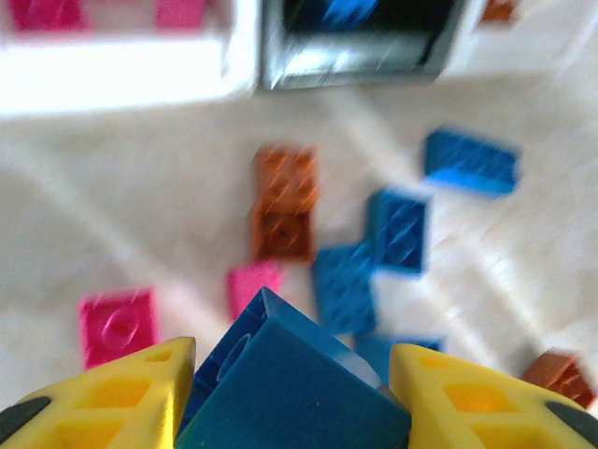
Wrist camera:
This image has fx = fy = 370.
The image puts the blue brick at (280, 369) at a depth of 6.9 centimetres.
The image puts pixel (452, 172) at a depth of 23.4 centimetres.
The image puts pixel (573, 241) at a depth of 28.2 centimetres.
The image puts pixel (373, 339) at a depth of 20.2 centimetres.
The image puts pixel (36, 123) at a depth of 18.4 centimetres.
